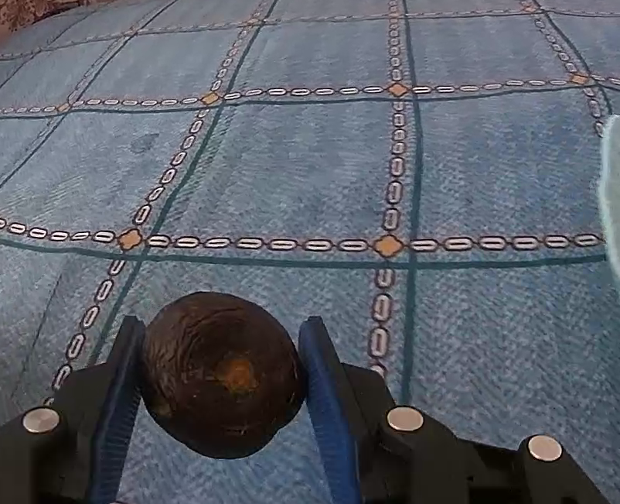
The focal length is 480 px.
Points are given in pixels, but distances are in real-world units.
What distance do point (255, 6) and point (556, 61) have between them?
285 millimetres

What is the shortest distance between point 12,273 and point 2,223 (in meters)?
0.04

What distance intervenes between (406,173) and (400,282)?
0.06 m

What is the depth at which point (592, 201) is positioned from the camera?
205 mm

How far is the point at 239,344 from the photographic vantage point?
0.10m

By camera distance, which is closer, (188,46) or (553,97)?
(553,97)

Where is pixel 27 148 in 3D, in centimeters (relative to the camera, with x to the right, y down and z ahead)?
(-20.3, -7.4, 29.4)

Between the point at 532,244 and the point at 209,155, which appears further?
the point at 209,155

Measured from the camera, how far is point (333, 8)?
1.282 feet

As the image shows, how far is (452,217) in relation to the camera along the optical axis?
0.703 feet

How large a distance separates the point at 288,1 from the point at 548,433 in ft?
1.39

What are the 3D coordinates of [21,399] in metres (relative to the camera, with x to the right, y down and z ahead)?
(-0.121, 0.067, 0.171)

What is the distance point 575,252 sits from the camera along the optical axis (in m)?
0.19

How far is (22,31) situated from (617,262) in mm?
658

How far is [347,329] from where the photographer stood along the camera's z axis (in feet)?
0.61

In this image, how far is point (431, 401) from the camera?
16.0 centimetres

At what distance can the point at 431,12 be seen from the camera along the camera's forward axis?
0.37m

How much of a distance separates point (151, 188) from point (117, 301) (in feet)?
0.25

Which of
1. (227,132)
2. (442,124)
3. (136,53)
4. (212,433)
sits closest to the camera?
(212,433)

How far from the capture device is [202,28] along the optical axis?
39.0 cm

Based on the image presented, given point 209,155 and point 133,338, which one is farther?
point 209,155

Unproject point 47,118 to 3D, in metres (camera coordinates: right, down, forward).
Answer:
(-0.204, -0.105, 0.322)

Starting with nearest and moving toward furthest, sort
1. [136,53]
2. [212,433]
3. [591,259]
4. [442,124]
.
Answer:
[212,433], [591,259], [442,124], [136,53]
